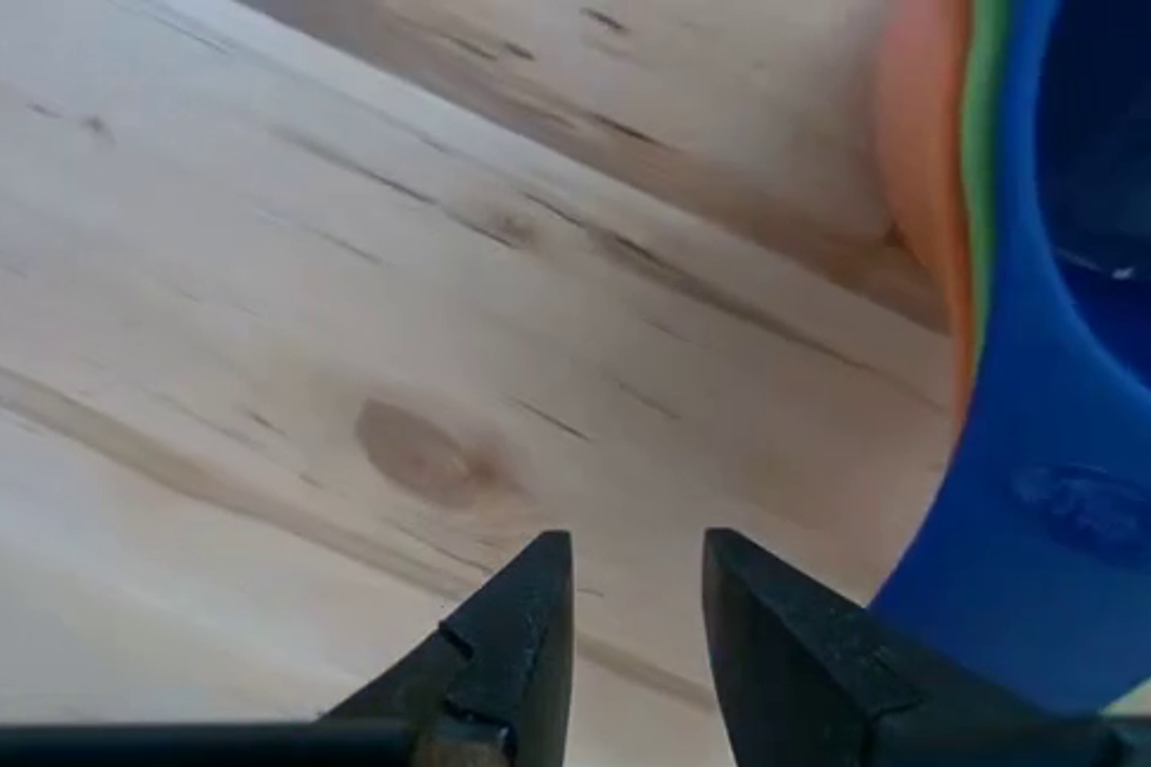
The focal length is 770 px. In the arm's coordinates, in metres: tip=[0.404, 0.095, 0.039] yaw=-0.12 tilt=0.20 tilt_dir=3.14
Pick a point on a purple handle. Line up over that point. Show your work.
Purple handle: at (1069, 535)
Spot straight below the gripper: (673, 442)
Error right in the picture: about 0.045 m
Error up in the picture: about 0.019 m (measured in the arm's xy plane; from this camera angle, the point appears below the landing spot)
Picture right, in the arm's axes = (cos(yaw), sin(yaw)) = (cos(-0.12), sin(-0.12)) = (0.993, -0.120)
Picture up, in the arm's axes = (-sin(yaw), cos(yaw)) = (0.120, 0.993)
Move = error right * picture right + error up * picture up = 0.045 * (0.993, -0.120) + 0.019 * (0.120, 0.993) = (0.047, 0.013) m
Goal = tip + move = (0.404, 0.095) + (0.047, 0.013) = (0.451, 0.108) m
Distance to move = sqrt(0.047^2 + 0.013^2) = 0.049 m
Lined up already (within 0.02 m)? 0.049 >= 0.02, so no
